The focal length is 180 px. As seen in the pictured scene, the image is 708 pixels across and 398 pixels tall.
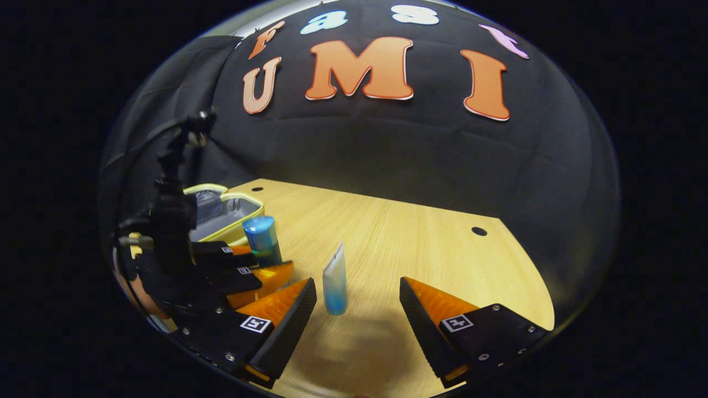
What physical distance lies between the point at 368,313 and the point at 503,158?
610mm

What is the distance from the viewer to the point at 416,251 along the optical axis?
373mm

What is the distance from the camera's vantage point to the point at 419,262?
33.9 centimetres

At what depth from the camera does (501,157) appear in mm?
409

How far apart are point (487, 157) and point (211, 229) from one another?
872mm

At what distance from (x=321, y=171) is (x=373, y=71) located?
0.46 meters

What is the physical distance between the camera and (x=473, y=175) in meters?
0.48

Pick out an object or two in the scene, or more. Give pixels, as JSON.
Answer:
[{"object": "pale blue tube", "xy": [335, 281]}]

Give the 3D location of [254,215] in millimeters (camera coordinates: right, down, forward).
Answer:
(-224, 28, 344)

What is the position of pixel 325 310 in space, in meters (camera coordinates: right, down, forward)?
(-0.047, 0.186, 0.225)

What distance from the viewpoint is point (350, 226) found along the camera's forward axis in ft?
1.55

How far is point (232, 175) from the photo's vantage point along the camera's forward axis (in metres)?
0.83

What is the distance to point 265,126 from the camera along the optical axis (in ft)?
2.08

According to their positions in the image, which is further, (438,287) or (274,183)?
(274,183)

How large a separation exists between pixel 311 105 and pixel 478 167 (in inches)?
24.44

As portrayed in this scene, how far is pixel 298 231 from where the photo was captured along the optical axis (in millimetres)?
436

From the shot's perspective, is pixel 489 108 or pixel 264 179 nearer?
pixel 489 108

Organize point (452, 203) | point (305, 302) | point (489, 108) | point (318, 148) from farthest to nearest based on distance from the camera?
point (318, 148) > point (452, 203) > point (489, 108) > point (305, 302)
